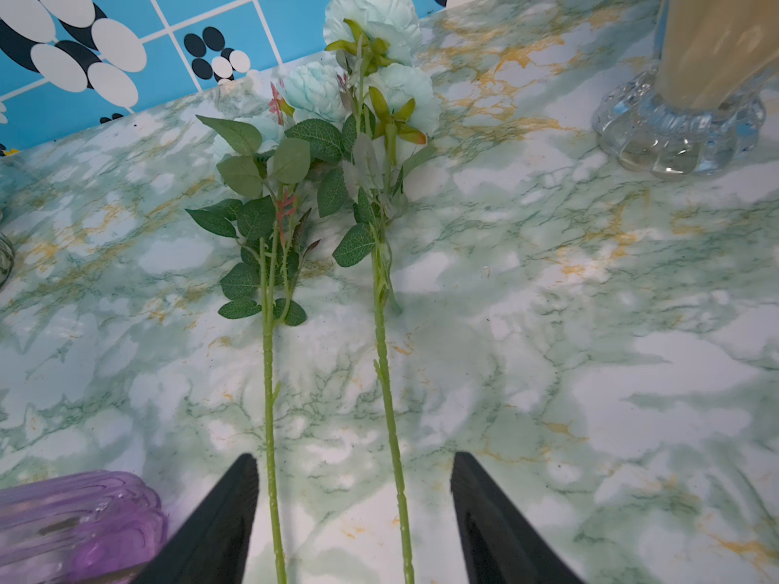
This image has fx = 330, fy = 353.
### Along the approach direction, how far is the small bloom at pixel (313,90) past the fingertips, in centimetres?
24.9 cm

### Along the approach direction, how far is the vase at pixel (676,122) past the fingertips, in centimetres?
18.3 cm

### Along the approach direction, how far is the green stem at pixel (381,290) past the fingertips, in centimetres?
13.1 cm

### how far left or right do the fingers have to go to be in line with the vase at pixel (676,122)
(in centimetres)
22.2 cm to the right

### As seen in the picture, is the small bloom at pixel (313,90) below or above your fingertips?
Above

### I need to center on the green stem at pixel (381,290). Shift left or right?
Right

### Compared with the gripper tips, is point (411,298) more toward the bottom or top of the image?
Top

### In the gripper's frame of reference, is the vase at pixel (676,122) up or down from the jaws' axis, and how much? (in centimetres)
8.2 cm up

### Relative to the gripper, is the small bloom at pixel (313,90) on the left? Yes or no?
Yes

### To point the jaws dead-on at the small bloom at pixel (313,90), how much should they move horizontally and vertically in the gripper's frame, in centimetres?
3.0 cm to the left and 10.3 cm up

